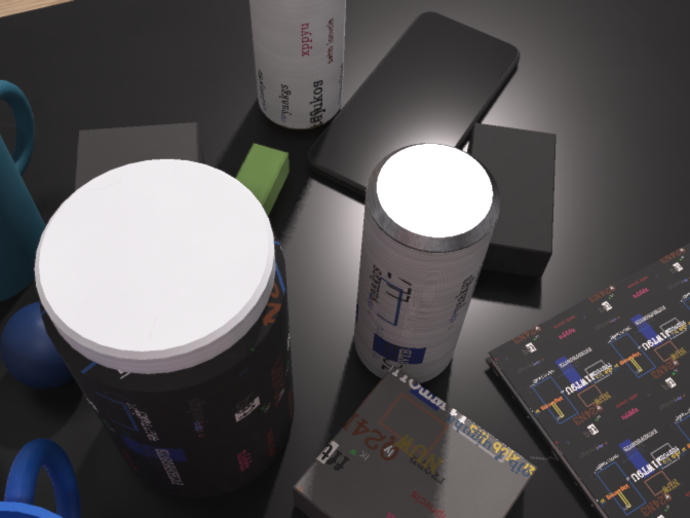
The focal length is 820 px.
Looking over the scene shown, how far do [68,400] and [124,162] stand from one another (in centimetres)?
12.3

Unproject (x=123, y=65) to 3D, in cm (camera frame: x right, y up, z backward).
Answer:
(-14.4, 12.6, -53.4)

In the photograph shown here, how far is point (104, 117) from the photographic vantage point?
510mm

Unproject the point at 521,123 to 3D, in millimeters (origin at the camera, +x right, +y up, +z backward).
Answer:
(111, 85, -517)

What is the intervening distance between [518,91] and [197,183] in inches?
11.73

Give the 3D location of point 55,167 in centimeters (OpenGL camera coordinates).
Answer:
(-17.2, 5.5, -48.8)

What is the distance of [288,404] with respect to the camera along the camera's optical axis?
0.37m

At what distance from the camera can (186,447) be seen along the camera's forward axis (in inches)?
12.71

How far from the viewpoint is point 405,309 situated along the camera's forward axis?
1.149 feet

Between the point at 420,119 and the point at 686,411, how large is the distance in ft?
0.74

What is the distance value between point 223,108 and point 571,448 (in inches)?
11.40

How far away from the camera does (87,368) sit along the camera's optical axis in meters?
0.28

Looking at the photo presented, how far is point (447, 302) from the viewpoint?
1.136 ft

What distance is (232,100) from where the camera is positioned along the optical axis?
20.48 inches

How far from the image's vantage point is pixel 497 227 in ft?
1.45

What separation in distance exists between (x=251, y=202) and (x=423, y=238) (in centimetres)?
6.6

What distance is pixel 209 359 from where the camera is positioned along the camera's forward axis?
0.899 feet
